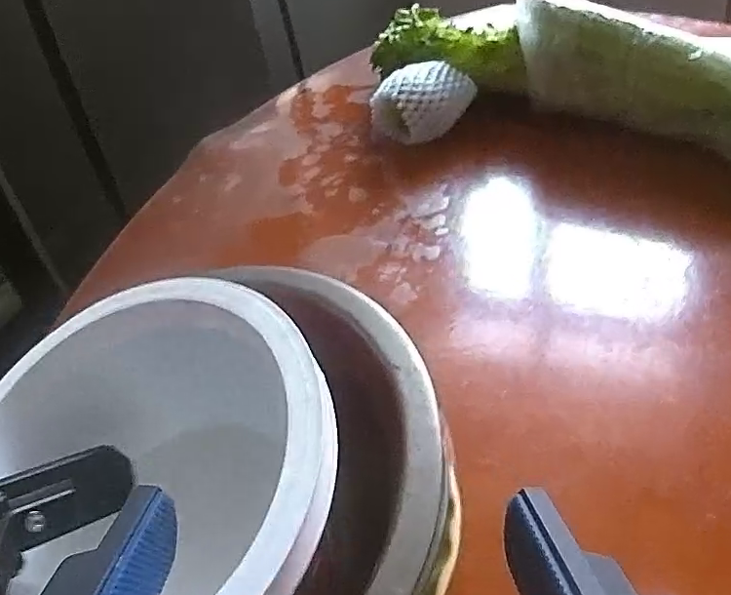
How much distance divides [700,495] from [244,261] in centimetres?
25.4

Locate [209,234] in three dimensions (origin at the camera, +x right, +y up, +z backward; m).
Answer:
(-0.095, 0.039, -0.358)

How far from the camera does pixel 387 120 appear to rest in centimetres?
38.9

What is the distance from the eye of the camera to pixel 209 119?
964mm

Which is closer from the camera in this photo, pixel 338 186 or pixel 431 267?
pixel 431 267

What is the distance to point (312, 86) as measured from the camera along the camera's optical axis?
0.523m

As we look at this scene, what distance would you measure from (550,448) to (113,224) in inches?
49.97

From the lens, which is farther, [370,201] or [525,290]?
[370,201]

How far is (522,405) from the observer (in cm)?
22.5

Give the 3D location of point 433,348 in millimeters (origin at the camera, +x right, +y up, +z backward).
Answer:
(29, -22, -255)

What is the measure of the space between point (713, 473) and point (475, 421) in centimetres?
9.4

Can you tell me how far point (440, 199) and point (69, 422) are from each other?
0.244m

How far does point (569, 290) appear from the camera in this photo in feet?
0.880

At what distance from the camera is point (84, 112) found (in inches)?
42.05

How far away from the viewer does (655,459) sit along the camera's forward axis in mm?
195

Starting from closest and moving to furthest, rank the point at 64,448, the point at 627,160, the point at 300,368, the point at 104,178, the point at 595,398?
the point at 300,368
the point at 64,448
the point at 595,398
the point at 627,160
the point at 104,178

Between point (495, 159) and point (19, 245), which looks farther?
point (19, 245)

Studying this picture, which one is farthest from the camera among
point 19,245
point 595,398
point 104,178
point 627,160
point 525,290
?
point 19,245

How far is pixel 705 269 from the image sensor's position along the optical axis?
0.262 meters

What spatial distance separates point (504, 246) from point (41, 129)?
1214 mm

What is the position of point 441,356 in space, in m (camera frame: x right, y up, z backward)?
(0.032, -0.025, -0.251)

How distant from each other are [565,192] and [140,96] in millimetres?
887

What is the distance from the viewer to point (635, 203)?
311mm
